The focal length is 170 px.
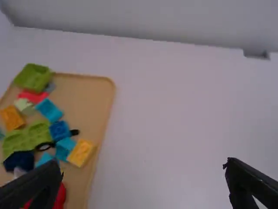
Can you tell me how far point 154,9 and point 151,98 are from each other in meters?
0.243

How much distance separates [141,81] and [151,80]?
0.99 inches

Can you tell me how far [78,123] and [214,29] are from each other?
43.2cm

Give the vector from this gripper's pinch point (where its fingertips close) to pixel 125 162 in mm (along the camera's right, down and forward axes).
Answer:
(-34, 76, 238)

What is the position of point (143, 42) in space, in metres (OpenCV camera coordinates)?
(0.001, -0.188, 0.499)

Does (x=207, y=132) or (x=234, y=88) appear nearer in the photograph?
(x=207, y=132)

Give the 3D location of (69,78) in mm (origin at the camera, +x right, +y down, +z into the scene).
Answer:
(-189, -71, 435)

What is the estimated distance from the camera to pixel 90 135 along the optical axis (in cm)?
36.0

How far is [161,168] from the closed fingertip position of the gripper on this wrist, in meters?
0.249

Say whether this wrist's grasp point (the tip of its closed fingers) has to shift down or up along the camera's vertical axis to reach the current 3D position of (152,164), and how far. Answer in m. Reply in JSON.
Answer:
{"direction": "down", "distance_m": 0.079}

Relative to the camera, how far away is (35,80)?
0.391 m

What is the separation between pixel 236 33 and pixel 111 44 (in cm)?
35.1

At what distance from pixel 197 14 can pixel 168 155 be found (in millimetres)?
364

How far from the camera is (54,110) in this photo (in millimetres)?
371

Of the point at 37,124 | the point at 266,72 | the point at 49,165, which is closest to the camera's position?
the point at 49,165

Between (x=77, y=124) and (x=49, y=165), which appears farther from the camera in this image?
(x=77, y=124)

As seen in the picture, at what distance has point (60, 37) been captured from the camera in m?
0.521

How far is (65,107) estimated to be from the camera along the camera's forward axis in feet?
1.291

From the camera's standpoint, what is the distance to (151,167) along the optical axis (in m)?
0.328

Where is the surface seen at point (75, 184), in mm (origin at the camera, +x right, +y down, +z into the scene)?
(-125, 145, 313)

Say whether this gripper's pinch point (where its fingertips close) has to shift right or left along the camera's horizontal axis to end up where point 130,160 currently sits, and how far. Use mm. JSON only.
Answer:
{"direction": "left", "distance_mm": 26}

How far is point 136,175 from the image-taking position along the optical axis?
0.321 metres

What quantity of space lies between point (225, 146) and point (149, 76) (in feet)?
0.780

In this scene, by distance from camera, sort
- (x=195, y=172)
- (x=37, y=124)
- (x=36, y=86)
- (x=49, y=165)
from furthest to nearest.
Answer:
1. (x=36, y=86)
2. (x=37, y=124)
3. (x=195, y=172)
4. (x=49, y=165)

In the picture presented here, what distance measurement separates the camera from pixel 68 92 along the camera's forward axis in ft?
1.359

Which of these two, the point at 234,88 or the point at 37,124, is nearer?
the point at 37,124

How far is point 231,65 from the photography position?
44.8 centimetres
